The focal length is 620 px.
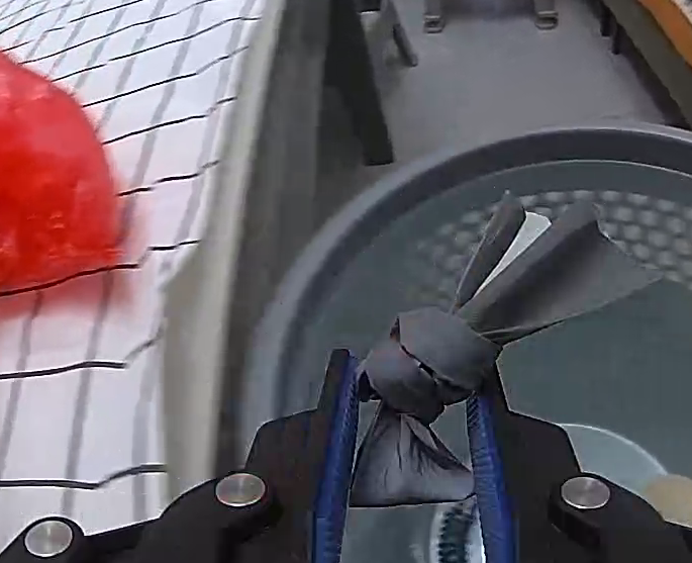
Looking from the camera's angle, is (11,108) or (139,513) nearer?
(139,513)

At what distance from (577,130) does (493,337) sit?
207 millimetres

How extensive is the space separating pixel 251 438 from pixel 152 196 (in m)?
0.12

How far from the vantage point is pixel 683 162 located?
258 mm

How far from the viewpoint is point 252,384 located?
8.93 inches

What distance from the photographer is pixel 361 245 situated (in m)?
0.27

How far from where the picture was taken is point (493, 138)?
278mm

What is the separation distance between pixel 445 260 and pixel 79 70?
27.9cm

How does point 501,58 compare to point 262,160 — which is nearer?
point 262,160

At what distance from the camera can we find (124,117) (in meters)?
0.33

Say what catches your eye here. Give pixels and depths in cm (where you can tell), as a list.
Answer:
- knotted grey bag [422, 401]: 10.6 cm
- open grey basket [612, 319]

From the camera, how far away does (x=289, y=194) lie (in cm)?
33.4

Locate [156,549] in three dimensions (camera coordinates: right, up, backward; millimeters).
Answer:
(-24, -33, -70)

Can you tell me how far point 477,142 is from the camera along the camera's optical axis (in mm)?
279

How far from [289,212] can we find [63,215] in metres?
0.14

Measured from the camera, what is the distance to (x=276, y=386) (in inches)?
8.88

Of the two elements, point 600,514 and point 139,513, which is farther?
point 139,513

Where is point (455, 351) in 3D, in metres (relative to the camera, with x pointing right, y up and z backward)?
(0.018, -0.011, -0.100)
